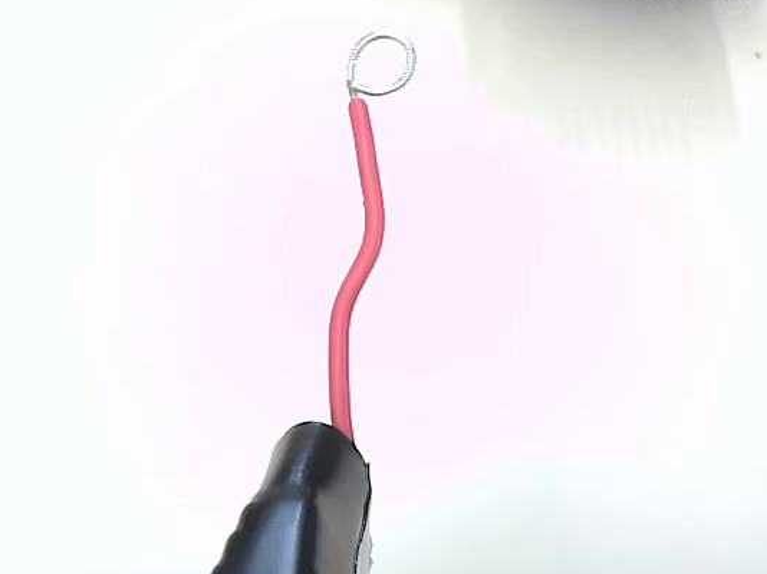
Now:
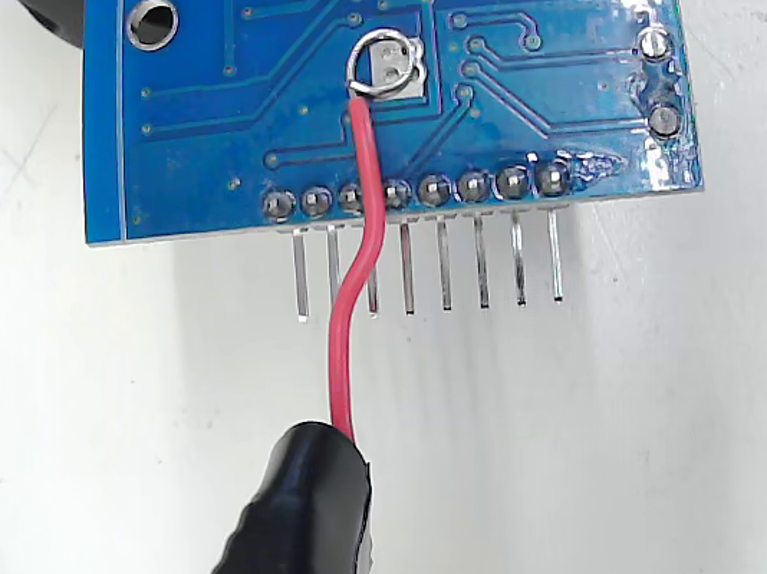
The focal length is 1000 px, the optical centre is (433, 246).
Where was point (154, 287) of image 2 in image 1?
[447, 117]
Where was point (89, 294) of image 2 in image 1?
[395, 119]
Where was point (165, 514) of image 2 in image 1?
[440, 262]
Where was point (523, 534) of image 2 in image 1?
[708, 280]
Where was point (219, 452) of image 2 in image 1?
[489, 219]
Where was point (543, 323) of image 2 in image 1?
[711, 151]
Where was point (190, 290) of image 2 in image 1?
[475, 120]
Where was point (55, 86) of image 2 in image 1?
[376, 4]
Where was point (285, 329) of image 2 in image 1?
[542, 144]
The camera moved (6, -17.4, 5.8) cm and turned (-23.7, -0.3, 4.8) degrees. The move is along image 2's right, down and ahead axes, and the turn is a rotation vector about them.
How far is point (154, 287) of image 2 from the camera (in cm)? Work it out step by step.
Same point in image 1: (447, 117)
Lens distortion: too large to triangulate
Depth ≈ 21.3 cm
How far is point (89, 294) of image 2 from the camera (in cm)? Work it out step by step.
Same point in image 1: (395, 119)
Lens distortion: too large to triangulate
Depth ≈ 21.4 cm
